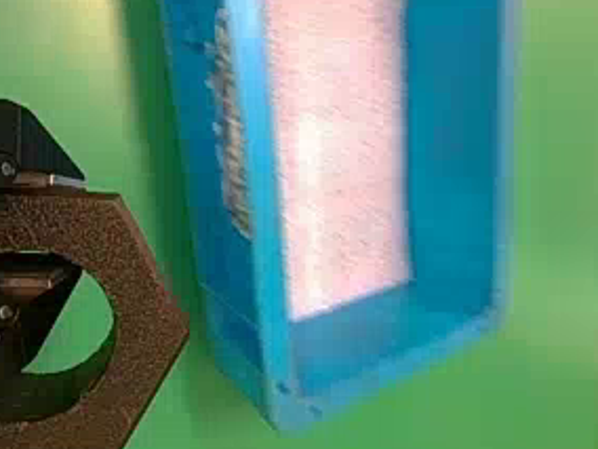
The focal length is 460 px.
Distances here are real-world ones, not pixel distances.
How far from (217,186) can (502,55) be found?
227 millimetres

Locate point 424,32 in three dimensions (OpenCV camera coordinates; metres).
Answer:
(0.103, -0.160, 0.387)

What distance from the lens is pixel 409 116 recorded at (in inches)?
16.43

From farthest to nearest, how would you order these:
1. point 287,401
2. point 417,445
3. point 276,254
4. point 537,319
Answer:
point 537,319, point 417,445, point 287,401, point 276,254

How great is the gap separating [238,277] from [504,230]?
217mm

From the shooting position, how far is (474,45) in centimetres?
35.5

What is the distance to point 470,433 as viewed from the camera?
599 mm

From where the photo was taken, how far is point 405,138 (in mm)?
426

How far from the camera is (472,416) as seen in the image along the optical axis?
59.4 centimetres

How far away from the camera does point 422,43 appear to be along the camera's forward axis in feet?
1.28

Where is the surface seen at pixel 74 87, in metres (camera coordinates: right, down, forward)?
(-0.143, -0.087, 0.281)

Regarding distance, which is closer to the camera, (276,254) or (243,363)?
(276,254)

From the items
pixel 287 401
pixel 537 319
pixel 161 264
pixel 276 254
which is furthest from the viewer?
pixel 537 319

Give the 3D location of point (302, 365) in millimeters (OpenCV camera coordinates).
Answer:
(2, 104, 336)

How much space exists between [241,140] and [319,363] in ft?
0.60

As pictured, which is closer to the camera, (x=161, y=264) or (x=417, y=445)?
(x=161, y=264)

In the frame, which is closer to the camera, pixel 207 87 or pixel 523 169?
pixel 207 87

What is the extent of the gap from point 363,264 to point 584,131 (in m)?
0.40

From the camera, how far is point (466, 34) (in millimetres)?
359

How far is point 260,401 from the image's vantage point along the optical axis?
12.18 inches

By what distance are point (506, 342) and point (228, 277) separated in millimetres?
433

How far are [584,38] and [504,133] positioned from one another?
34.1 centimetres

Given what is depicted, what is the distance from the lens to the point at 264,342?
27.2cm
